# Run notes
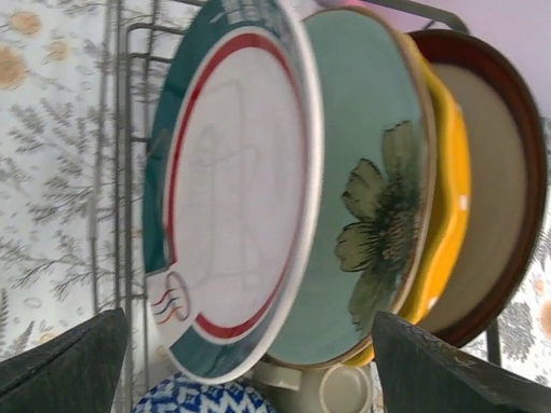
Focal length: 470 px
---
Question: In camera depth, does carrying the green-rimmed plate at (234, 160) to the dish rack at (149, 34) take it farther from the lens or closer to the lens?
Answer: farther

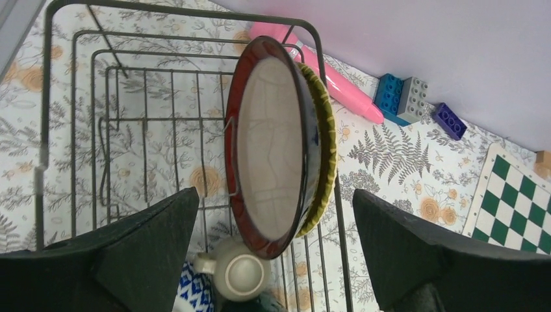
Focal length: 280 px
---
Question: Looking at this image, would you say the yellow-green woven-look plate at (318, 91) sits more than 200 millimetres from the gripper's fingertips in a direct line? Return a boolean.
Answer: False

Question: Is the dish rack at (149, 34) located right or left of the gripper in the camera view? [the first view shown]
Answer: left

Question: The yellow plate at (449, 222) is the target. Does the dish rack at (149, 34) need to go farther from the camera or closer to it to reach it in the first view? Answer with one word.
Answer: closer

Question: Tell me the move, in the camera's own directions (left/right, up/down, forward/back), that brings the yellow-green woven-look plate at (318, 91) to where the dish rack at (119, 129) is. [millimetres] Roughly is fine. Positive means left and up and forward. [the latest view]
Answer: (+223, -19, +109)

